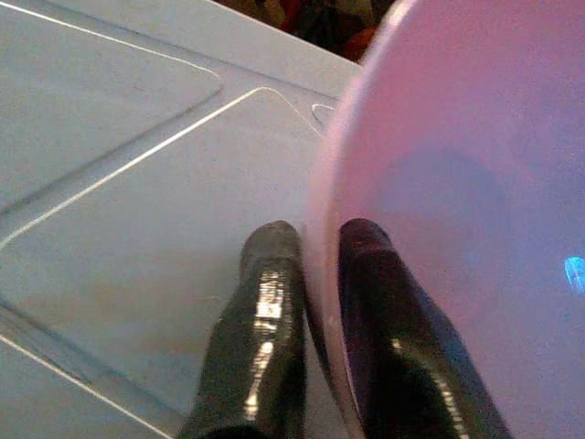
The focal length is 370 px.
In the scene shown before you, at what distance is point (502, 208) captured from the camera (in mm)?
133

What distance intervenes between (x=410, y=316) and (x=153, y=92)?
0.095 metres

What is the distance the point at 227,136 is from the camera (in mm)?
118

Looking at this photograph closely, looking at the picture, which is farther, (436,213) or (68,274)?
(436,213)

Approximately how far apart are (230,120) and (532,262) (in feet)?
0.397

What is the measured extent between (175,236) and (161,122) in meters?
0.036

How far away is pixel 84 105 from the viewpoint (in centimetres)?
9.6

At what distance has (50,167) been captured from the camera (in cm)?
8.5

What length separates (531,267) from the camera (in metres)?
0.137

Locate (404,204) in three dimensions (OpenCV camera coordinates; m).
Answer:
(0.036, -0.003, 0.118)

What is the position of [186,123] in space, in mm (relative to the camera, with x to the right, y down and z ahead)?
(-32, -28, 112)

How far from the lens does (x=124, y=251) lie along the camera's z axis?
0.087m

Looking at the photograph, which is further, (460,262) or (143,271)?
(460,262)

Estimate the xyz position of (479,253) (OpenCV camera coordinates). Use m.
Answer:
(0.067, 0.014, 0.132)

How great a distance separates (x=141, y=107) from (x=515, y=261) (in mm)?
138

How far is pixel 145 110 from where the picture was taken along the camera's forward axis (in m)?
0.106

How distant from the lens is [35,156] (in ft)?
0.276

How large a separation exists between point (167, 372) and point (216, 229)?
0.038m

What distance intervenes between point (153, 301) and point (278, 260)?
3.6cm

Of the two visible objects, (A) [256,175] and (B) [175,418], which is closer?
(B) [175,418]

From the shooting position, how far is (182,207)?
0.100m
